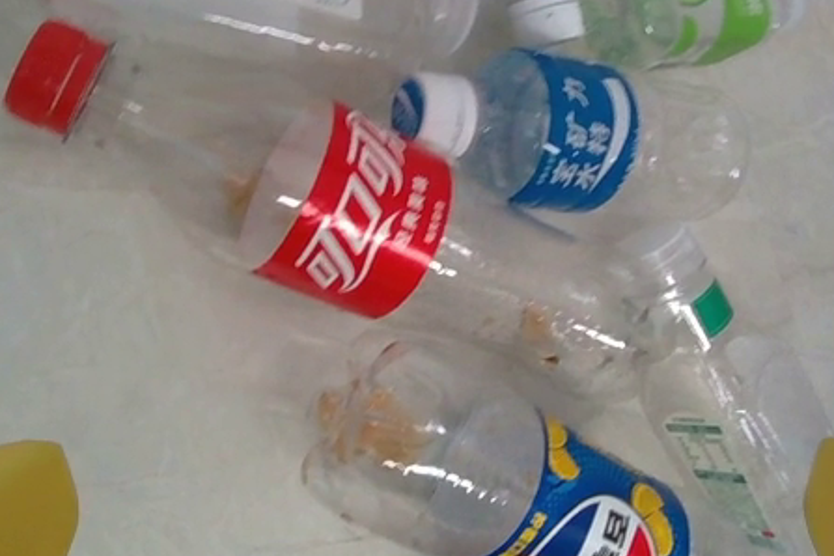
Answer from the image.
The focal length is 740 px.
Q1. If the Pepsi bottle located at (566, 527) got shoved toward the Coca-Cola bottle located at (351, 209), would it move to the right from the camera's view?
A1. No

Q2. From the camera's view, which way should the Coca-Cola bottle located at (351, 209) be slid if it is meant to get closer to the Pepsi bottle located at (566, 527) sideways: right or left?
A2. Right

